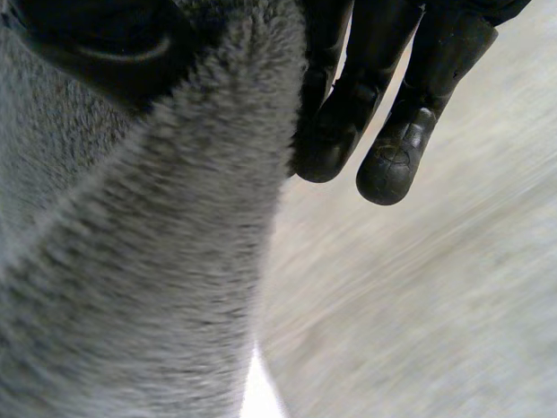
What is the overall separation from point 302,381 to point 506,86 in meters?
0.623

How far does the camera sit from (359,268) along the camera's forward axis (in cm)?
61.2

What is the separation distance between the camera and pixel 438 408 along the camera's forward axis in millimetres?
501

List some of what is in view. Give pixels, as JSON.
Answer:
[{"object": "towel", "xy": [143, 264]}]

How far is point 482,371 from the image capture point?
0.497 meters

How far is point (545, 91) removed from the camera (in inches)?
23.56

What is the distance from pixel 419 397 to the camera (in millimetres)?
513

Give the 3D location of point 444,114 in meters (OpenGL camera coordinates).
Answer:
(0.306, 0.175, -0.652)

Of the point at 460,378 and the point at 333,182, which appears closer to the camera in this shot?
the point at 460,378

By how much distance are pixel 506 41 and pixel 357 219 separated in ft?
1.429

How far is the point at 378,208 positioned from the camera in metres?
0.637

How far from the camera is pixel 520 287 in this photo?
0.515m

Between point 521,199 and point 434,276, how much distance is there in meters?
0.181

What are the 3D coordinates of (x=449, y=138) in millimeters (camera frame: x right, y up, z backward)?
(306, 126, -632)

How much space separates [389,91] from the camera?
0.710 meters

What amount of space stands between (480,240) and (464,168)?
0.425 ft
